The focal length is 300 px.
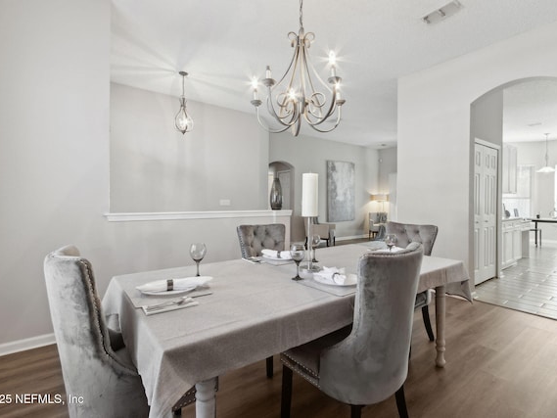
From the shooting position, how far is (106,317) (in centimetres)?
167

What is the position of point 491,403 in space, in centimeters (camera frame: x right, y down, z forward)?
(121, 110, 165)

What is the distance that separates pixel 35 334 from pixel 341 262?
2.51 metres

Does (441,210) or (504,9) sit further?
(441,210)

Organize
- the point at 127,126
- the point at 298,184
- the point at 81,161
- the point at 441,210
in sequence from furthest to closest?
the point at 298,184 > the point at 127,126 > the point at 441,210 > the point at 81,161

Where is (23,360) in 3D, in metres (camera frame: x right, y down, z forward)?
(-1.85, 1.11, 2.25)

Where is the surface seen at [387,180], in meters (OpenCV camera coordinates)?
(3.52, -0.92, 9.54)

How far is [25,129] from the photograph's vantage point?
2.41 meters

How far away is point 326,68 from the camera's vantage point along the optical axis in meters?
3.86

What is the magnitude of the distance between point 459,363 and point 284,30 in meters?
3.33

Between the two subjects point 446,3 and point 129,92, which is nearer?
point 446,3

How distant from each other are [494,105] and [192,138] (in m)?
4.84

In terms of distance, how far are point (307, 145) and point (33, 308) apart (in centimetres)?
661

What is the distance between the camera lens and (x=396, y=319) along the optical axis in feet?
3.98

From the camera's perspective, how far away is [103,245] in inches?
108

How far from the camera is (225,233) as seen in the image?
3.59m

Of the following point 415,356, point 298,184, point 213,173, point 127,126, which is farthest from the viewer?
point 298,184

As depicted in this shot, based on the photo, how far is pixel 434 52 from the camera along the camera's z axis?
3.36 metres

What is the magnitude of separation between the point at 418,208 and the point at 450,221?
0.44m

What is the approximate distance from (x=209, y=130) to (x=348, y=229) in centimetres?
522

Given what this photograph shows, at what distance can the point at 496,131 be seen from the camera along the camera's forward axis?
4.37m

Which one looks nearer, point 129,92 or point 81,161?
point 81,161

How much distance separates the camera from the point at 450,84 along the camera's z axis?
3531 millimetres
